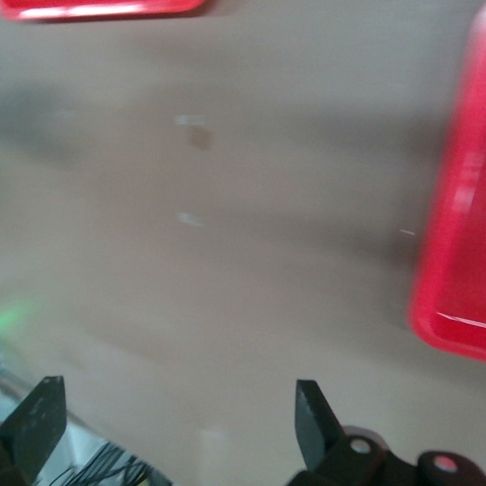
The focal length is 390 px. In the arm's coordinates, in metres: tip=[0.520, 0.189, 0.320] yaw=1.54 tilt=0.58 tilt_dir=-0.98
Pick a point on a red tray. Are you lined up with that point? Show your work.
Red tray: at (472, 303)
Going straight down, the gripper lands at: (337, 185)
Error right in the picture ≈ 0.152 m
Error up in the picture ≈ -0.105 m
Picture right, in the arm's axes = (cos(yaw), sin(yaw)) = (cos(1.54), sin(1.54)) = (0.031, 1.000)
Picture up, in the arm's axes = (-sin(yaw), cos(yaw)) = (-1.000, 0.031)
Move = error right · picture right + error up · picture up = 0.152 · (0.031, 1.000) + (-0.105) · (-1.000, 0.031) = (0.110, 0.149) m
Target = tip + move = (0.520, 0.189) + (0.110, 0.149) = (0.630, 0.338) m
Length of the move = √(0.110² + 0.149²) = 0.185 m
Lined up (within 0.02 m)? 0.185 ≥ 0.02, so no
